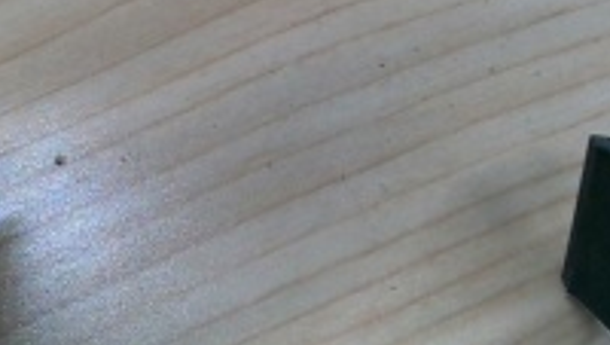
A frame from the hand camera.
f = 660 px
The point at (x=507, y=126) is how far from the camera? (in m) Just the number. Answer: 0.164
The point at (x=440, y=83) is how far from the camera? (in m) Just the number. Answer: 0.165
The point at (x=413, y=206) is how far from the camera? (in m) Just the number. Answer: 0.147
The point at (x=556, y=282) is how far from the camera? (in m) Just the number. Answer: 0.148
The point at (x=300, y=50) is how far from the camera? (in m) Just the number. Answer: 0.162
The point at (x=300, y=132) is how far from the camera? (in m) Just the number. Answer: 0.152
